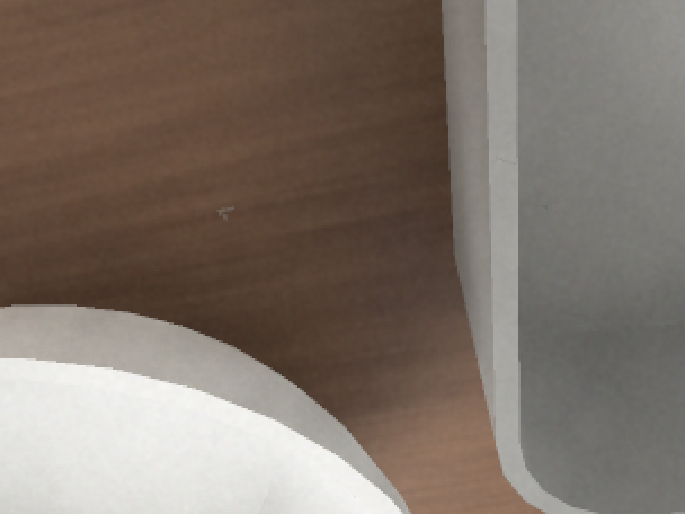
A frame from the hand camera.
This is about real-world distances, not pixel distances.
straight-line distance the spot at pixel x=212, y=490 to the spot at pixel x=679, y=93: 0.097 m.
sensor-to-spot at pixel x=212, y=490 distance: 0.164 m.
the spot at pixel x=46, y=57 z-depth: 0.121 m.
